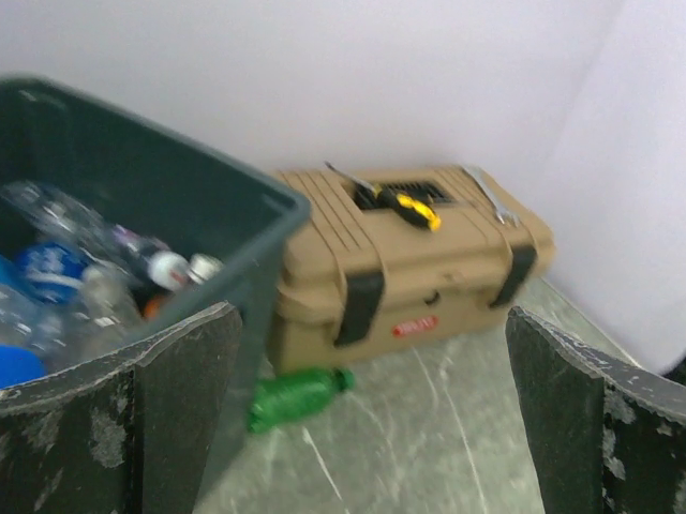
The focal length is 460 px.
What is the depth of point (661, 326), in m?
0.843
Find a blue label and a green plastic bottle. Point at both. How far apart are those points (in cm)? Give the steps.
Blue label: pixel (51, 265), depth: about 42.3 cm
Green plastic bottle: pixel (295, 395), depth: about 57.1 cm
Gap in the image plane: about 25.5 cm
Depth gap = 57.1 - 42.3 = 14.8 cm
Total distance = sqrt(gap in the image plane^2 + depth gap^2) = sqrt(25.5^2 + 14.8^2) = 29.5 cm
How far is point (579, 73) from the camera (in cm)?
86.5
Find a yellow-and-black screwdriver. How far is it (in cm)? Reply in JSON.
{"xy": [412, 209], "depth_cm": 60.3}
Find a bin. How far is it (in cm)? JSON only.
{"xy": [23, 129], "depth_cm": 42.3}
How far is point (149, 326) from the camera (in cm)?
23.4
